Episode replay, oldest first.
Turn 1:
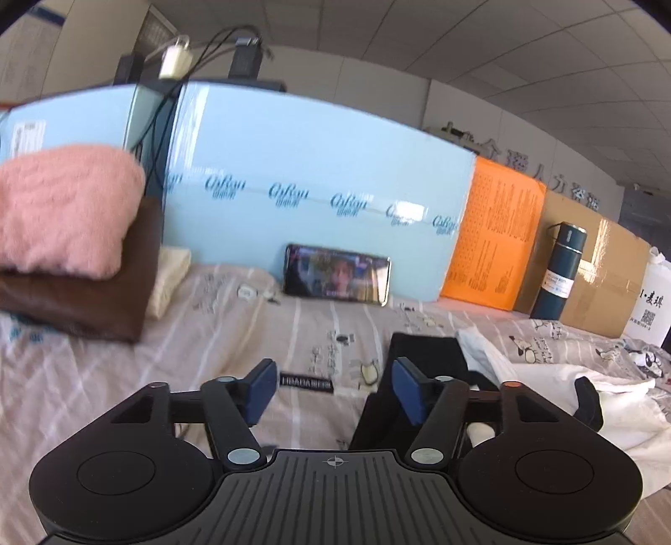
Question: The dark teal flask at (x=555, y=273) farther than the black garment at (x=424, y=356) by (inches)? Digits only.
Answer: 8.0

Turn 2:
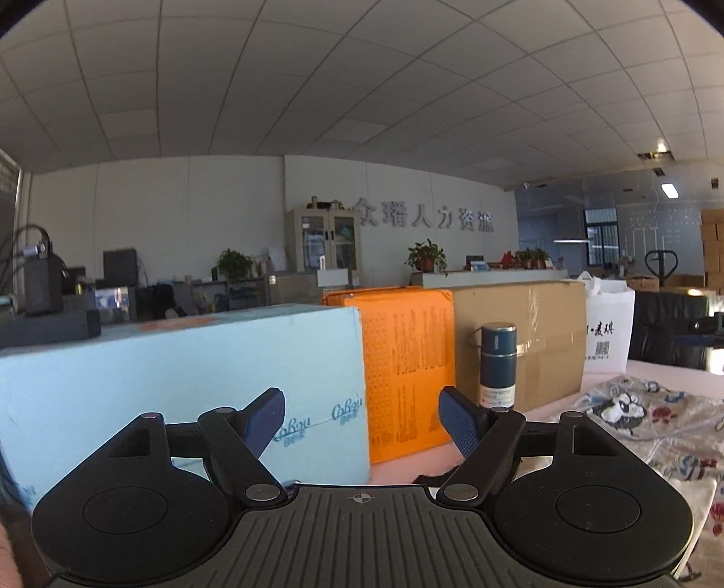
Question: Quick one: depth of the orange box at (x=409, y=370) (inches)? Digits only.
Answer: 21.2

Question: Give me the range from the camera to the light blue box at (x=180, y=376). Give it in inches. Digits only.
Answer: 11.5

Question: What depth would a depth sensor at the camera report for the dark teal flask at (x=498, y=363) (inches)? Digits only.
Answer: 20.6

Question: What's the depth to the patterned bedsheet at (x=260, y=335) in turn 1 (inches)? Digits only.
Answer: 11.7

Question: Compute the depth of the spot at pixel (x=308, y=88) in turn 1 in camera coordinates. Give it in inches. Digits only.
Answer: 132.6

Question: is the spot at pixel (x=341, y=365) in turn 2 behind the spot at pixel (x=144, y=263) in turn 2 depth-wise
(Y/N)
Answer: N

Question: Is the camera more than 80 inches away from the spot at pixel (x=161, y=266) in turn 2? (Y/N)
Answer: Y

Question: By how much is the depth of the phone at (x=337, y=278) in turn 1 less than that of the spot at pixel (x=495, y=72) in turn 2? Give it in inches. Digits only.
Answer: 62.6

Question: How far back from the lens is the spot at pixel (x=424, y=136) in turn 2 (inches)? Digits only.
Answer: 137.1

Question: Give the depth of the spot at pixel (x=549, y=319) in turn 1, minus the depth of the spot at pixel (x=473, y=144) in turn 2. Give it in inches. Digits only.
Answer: -124.8

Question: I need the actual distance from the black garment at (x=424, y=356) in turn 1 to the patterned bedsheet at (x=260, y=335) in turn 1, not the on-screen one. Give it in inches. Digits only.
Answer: 6.4

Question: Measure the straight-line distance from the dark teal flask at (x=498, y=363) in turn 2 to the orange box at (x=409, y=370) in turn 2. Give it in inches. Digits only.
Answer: 5.9

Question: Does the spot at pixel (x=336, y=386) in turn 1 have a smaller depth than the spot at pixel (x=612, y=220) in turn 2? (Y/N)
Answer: Y

